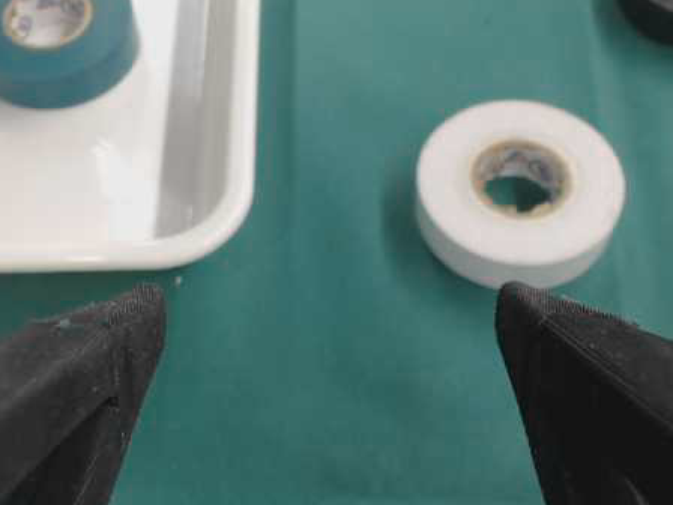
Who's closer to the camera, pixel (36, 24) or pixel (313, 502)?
Pixel (313, 502).
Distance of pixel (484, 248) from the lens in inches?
Roughly 13.4 in.
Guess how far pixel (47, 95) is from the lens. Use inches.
Roughly 15.3 in.
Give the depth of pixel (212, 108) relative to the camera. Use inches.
Roughly 14.6 in.
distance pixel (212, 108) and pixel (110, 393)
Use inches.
Roughly 9.7 in.
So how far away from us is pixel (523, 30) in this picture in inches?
Roughly 16.6 in.
